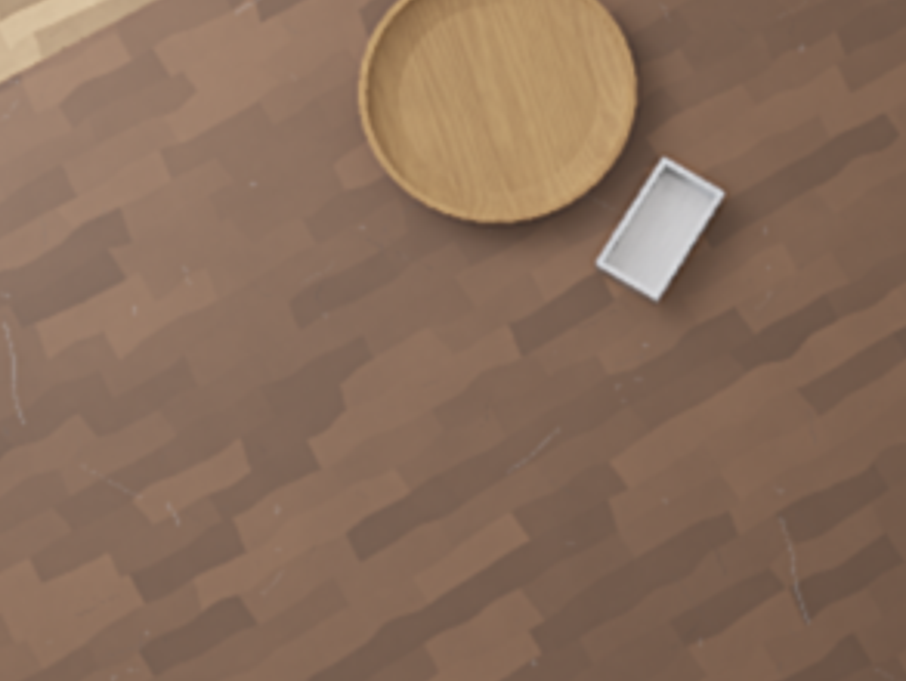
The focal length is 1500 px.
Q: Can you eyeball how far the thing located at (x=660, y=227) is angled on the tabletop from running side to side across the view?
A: ~57°.
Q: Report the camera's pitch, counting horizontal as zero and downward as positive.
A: ~74°.
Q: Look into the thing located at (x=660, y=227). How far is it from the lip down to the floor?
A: ~1.0cm.
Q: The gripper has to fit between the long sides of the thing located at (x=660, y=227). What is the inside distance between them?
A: ~3.3cm.
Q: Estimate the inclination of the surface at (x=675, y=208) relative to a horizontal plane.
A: ~0°.
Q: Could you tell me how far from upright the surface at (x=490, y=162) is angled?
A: ~90°.
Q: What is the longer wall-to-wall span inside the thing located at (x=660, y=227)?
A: ~6.5cm.
